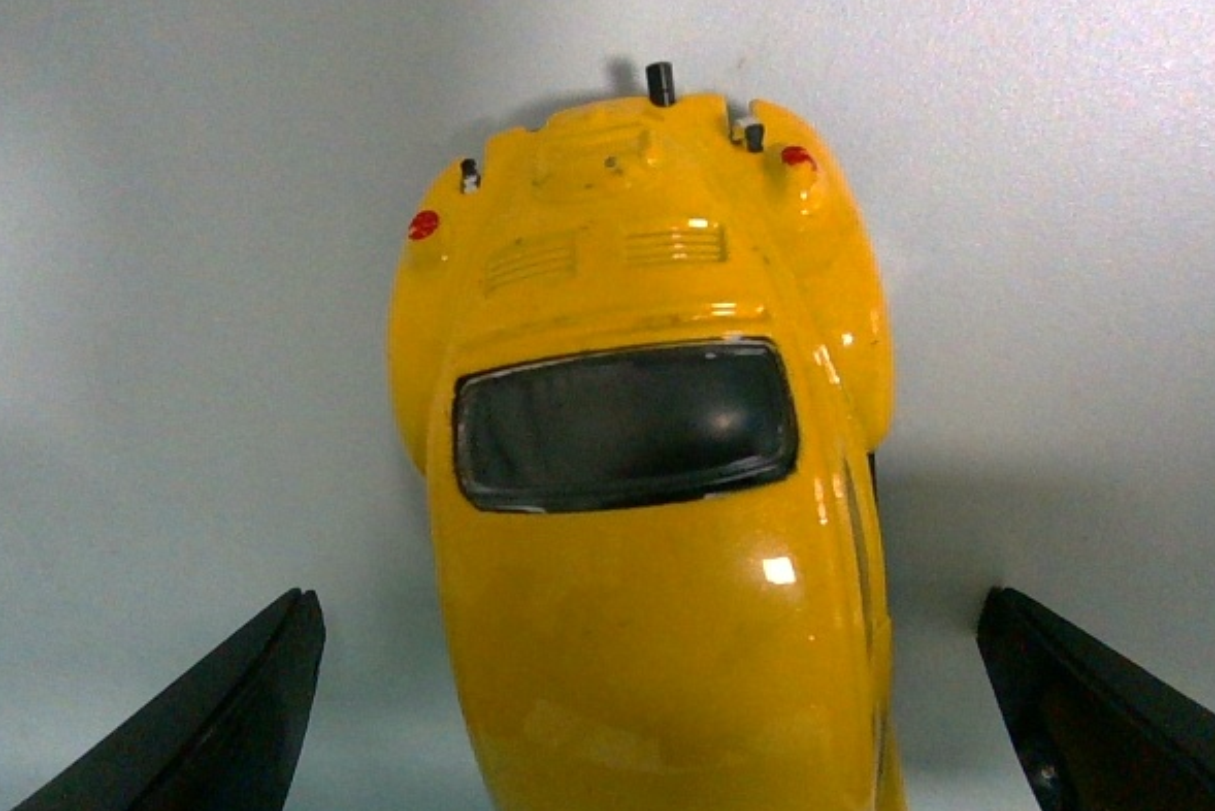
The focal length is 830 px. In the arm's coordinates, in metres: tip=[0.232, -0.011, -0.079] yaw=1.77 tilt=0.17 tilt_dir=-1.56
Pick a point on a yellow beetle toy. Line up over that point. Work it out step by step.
Yellow beetle toy: at (657, 597)
Going straight down, the gripper lands at: (636, 595)
Error right in the picture ≈ 0.003 m
Error up in the picture ≈ 0.025 m
Picture right, in the arm's axes = (cos(yaw), sin(yaw)) = (cos(1.77), sin(1.77)) = (-0.198, 0.980)
Picture up, in the arm's axes = (-sin(yaw), cos(yaw)) = (-0.980, -0.198)
Move = error right × picture right + error up × picture up = 0.003 × (-0.198, 0.980) + 0.025 × (-0.980, -0.198) = (-0.025, -0.002) m
New position = tip + move = (0.232, -0.011) + (-0.025, -0.002) = (0.207, -0.013) m
Distance to move = √((-0.025)² + (-0.002)²) = 0.025 m
Already lined up (within 0.02 m)? 0.025 ≥ 0.02, so no
